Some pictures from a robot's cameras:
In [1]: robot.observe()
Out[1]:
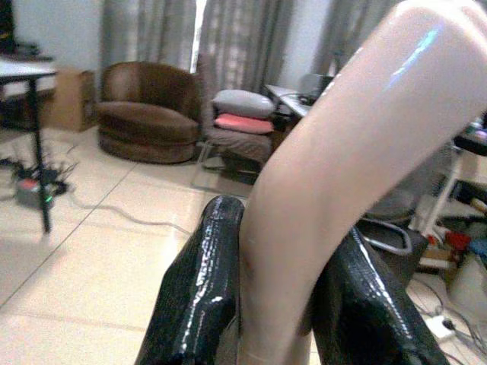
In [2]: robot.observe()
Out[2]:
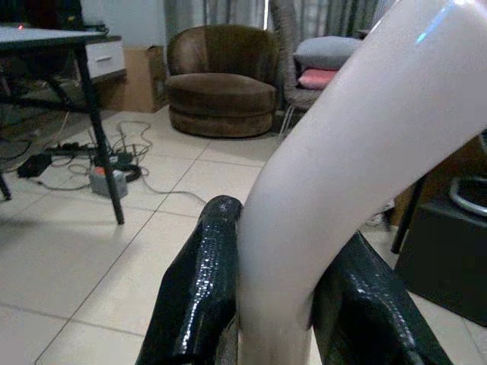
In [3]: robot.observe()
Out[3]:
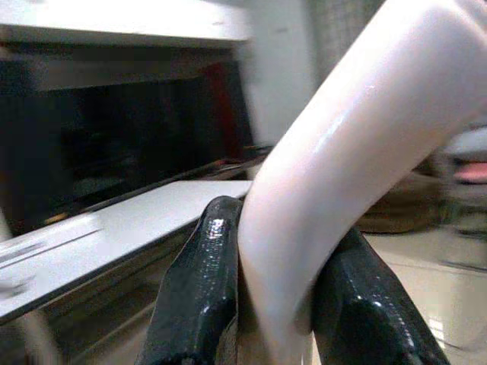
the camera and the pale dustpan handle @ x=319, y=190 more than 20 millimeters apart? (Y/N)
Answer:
Y
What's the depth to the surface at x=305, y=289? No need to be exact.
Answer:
Depth: 65 millimeters.
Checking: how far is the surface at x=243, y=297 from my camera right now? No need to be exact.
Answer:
That's 67 millimeters.
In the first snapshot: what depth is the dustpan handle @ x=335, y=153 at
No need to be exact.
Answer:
58 millimeters, roughly.
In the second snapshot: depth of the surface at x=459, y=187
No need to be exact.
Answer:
Somewhere near 820 millimeters.
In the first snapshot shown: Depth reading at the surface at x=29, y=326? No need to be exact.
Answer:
Roughly 879 millimeters from the viewpoint.
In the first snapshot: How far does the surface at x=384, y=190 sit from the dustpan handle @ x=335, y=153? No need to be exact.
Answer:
Close to 14 millimeters.
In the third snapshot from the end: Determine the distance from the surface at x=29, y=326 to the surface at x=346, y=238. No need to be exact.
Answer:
~1105 millimeters
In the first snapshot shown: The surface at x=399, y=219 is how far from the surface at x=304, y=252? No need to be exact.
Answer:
About 1105 millimeters apart.
